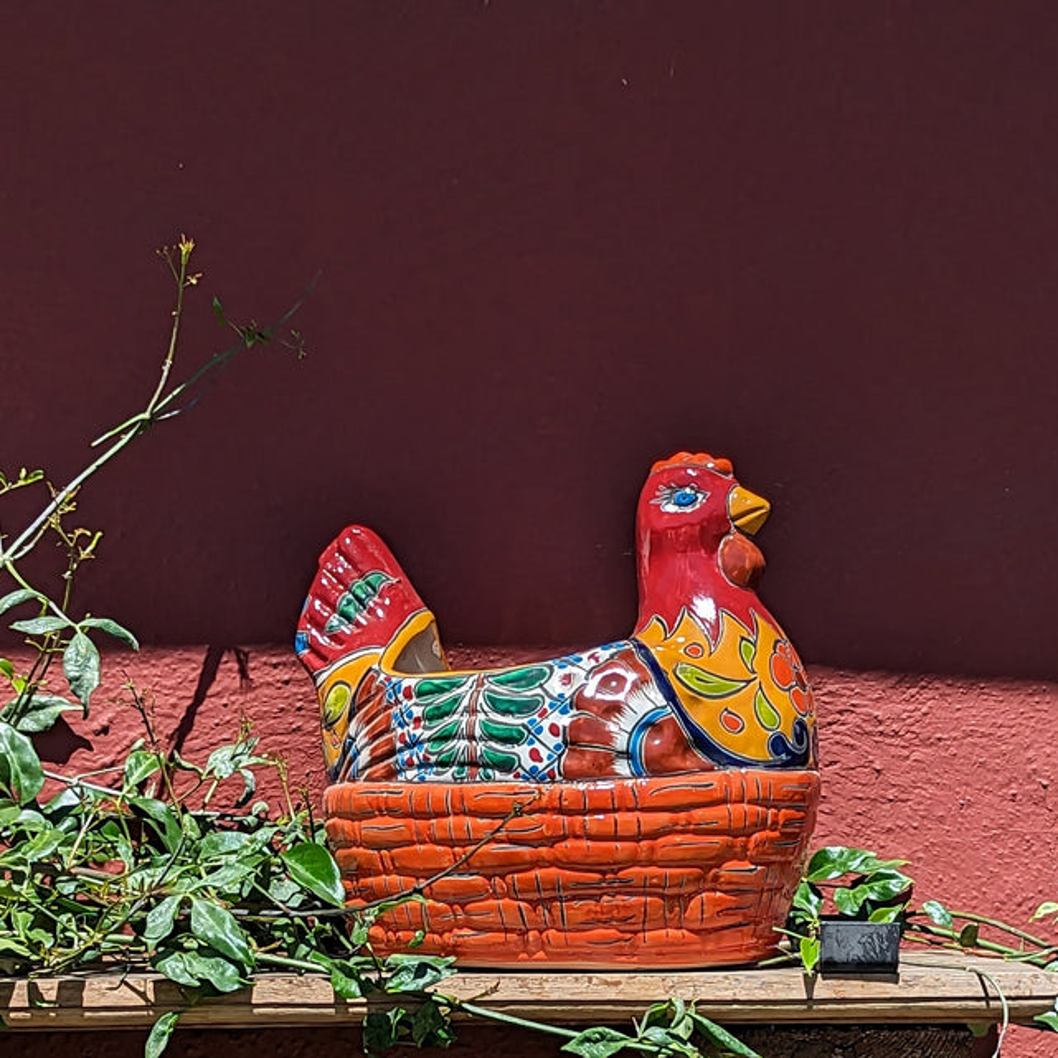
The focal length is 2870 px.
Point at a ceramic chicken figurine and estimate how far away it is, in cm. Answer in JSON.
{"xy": [573, 756], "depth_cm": 178.9}
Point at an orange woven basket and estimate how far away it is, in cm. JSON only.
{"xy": [580, 867], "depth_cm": 178.5}
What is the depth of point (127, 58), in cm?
204.5
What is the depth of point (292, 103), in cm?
205.2
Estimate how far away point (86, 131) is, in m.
2.037
